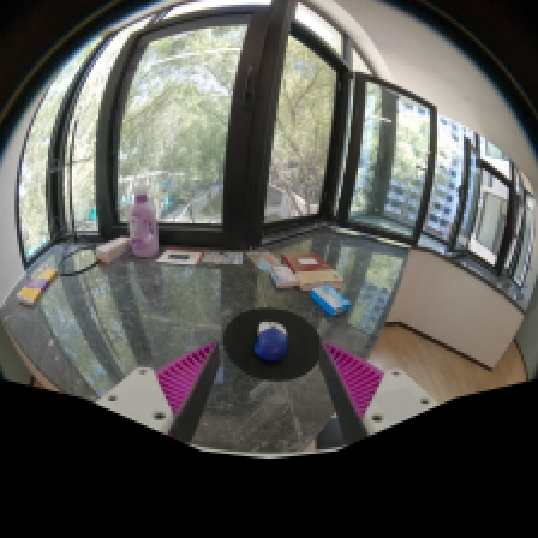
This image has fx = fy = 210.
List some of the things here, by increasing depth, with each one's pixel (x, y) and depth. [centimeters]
- blue computer mouse: [270, 344]; 38.6 cm
- round black mouse pad: [238, 337]; 44.6 cm
- blue box: [325, 296]; 58.0 cm
- purple bottle: [142, 219]; 64.4 cm
- brown book: [306, 279]; 64.6 cm
- white box: [282, 277]; 65.6 cm
- white box: [116, 248]; 66.0 cm
- brown book: [301, 262]; 74.1 cm

